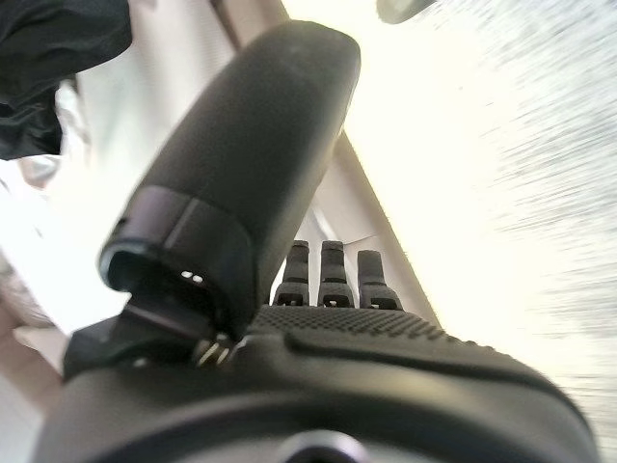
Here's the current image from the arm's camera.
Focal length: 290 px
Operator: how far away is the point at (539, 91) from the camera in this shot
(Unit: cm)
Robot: 47.0cm
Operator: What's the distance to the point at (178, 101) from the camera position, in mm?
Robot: 465mm
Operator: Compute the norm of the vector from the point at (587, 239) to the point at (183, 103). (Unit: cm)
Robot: 75.6cm
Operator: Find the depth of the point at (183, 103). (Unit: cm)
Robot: 46.6cm
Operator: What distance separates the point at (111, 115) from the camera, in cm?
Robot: 47.2cm
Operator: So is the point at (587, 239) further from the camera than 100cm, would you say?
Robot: No
